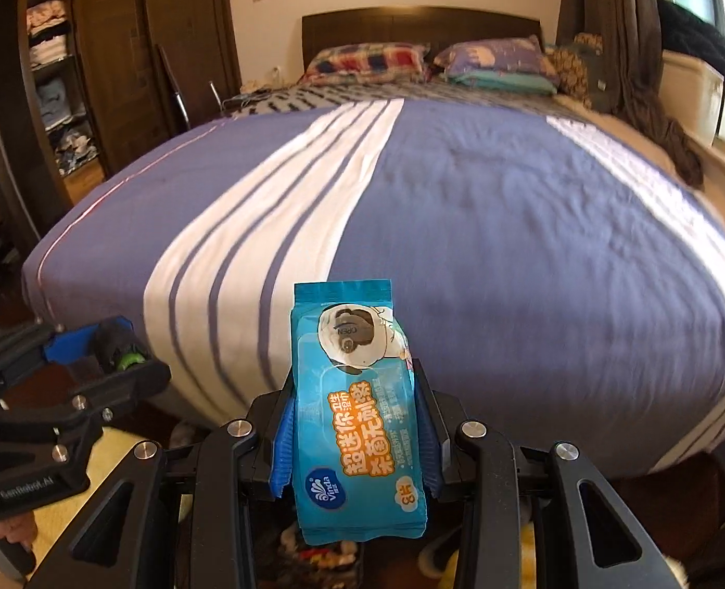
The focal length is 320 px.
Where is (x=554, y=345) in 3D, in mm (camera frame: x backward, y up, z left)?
(-201, -37, -139)

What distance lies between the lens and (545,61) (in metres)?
1.150

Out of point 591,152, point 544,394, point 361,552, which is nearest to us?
point 544,394

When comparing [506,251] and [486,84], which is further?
[486,84]

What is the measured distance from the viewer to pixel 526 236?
26.4cm

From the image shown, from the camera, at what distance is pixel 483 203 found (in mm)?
313

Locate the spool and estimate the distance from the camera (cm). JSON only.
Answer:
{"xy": [117, 347], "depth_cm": 12.4}

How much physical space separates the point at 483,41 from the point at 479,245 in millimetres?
1721

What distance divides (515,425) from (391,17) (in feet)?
6.848

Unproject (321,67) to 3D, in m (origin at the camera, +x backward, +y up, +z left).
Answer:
(-1.371, 1.191, 0.205)

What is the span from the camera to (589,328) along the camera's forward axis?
0.200m

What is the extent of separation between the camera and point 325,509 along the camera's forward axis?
0.081 metres

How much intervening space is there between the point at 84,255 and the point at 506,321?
1.800 ft

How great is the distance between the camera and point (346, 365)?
0.349 ft

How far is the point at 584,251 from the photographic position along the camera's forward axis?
0.249 meters

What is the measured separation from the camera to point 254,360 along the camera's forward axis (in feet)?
0.824

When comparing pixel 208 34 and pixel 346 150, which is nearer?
pixel 346 150

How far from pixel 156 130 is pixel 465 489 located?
193.8 centimetres
